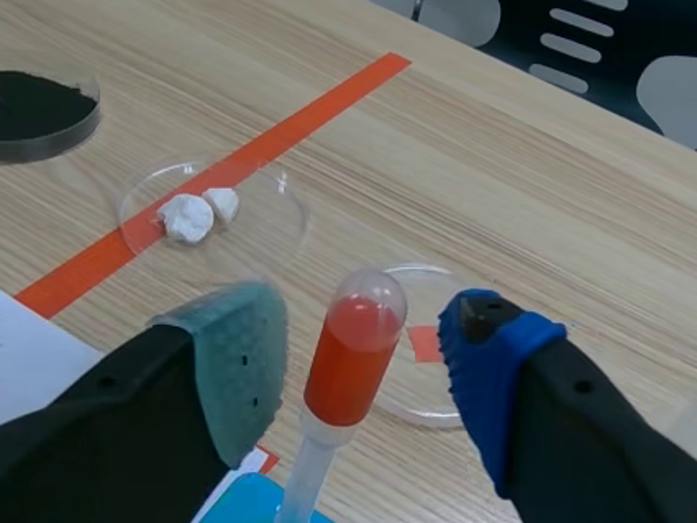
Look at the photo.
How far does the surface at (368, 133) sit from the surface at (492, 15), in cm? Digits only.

88.3

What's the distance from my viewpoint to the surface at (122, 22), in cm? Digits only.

46.2

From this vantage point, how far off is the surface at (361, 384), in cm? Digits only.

10.5

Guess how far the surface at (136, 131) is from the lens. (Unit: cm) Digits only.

38.0

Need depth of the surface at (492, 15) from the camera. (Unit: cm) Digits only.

117.5

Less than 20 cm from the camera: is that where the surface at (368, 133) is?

No.

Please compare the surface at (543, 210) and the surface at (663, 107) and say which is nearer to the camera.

surface at (543, 210)

